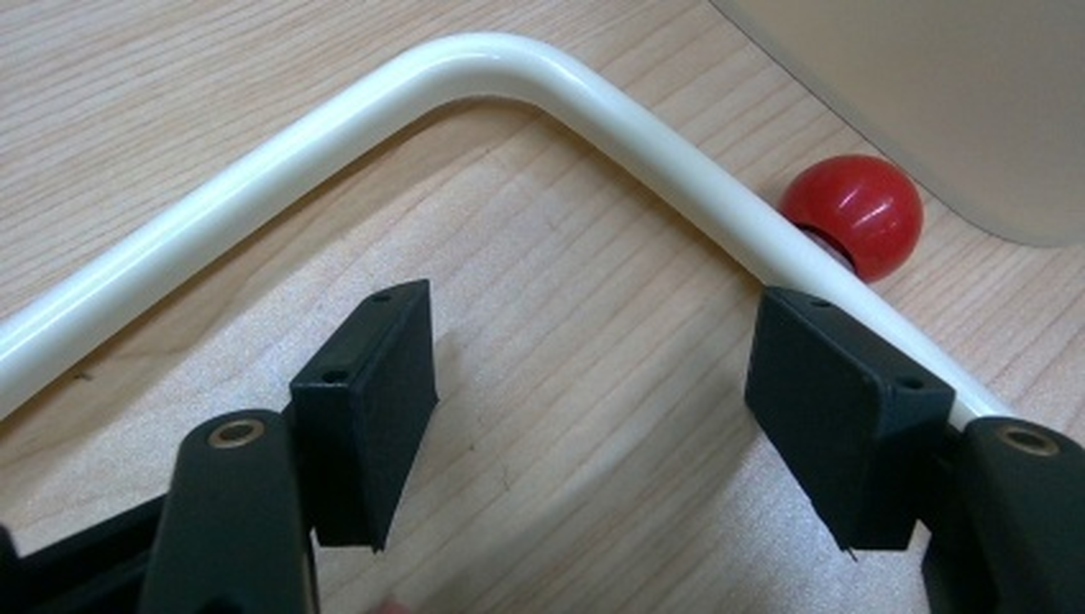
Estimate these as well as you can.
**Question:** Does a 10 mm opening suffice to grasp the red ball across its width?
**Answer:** No.

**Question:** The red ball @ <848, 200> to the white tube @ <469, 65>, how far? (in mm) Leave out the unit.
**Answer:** 77

